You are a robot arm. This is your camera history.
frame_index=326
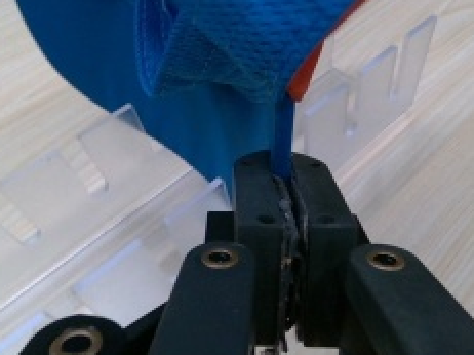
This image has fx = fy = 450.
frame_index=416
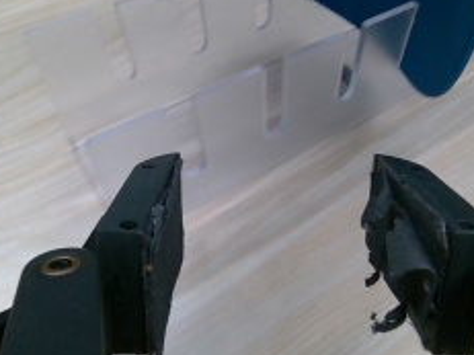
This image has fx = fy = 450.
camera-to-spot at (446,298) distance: 7 cm
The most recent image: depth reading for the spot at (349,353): 16 cm
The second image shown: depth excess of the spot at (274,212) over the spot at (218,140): 3 cm
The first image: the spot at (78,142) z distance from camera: 21 cm
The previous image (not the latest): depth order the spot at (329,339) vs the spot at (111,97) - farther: The spot at (111,97)
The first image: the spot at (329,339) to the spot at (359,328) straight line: 1 cm
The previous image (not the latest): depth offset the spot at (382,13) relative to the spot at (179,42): 26 cm
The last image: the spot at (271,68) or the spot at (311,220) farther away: The spot at (311,220)
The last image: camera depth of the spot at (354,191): 21 cm
